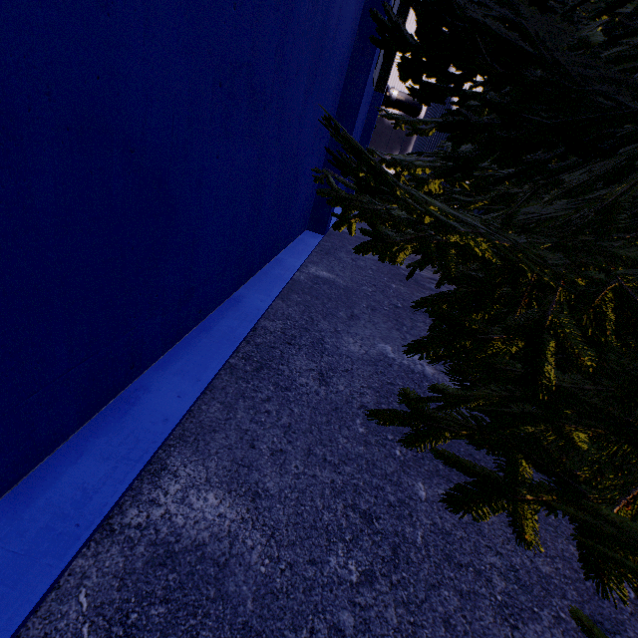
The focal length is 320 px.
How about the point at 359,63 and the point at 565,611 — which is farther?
the point at 359,63

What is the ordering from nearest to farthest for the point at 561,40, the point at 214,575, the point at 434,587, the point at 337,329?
1. the point at 561,40
2. the point at 214,575
3. the point at 434,587
4. the point at 337,329

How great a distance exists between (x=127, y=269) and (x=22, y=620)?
1694 mm

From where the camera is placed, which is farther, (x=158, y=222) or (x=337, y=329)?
(x=337, y=329)

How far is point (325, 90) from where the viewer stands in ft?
18.6

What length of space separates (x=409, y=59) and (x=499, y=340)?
210 cm

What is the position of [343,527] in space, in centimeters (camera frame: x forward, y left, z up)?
(202, -15, -132)

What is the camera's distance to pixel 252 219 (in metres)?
4.05

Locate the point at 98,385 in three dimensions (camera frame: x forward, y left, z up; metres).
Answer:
(2.10, 1.45, -0.44)

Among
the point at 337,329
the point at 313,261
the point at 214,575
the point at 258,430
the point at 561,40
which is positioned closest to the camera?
the point at 561,40

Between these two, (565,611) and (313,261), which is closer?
(565,611)

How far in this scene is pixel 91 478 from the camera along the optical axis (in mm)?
1830

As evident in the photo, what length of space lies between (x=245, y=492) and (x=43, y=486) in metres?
1.09

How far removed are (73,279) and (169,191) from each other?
0.90 metres

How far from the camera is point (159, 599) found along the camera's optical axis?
4.91 feet

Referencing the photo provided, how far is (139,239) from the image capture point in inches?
80.0

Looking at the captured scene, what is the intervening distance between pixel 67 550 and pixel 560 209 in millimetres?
4173

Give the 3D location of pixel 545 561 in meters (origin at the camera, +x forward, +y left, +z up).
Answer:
(2.19, -1.56, -1.67)

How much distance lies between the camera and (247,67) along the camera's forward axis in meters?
2.69

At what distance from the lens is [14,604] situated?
4.36 ft

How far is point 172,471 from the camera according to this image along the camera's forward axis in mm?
2037

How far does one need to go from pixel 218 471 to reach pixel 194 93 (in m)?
2.51

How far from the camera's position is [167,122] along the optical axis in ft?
6.38
